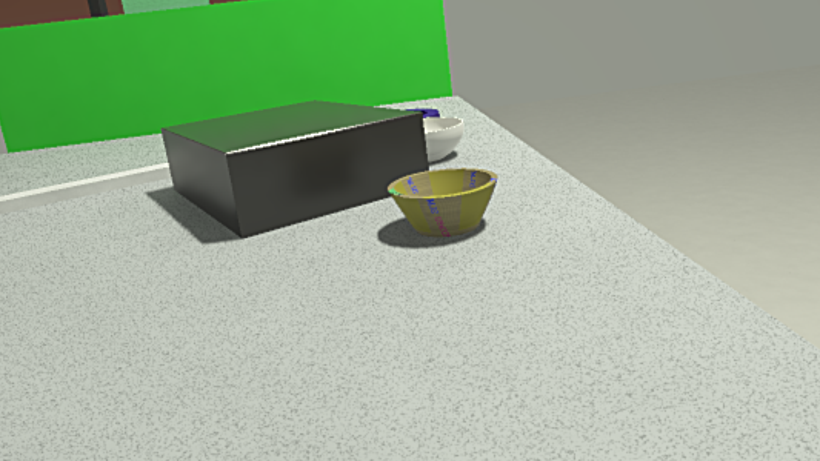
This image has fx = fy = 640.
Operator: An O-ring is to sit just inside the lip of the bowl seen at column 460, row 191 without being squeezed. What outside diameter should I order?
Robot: ~7.2 centimetres
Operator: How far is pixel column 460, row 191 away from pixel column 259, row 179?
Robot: ~15.8 centimetres
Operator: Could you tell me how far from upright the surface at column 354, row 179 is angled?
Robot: ~0°
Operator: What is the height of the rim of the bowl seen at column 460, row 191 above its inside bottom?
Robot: ~2.7 centimetres
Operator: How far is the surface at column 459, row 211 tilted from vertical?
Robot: ~26°
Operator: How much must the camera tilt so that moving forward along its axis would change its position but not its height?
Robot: ~19°
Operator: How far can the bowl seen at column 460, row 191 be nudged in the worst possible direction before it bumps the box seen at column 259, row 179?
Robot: ~6.6 centimetres
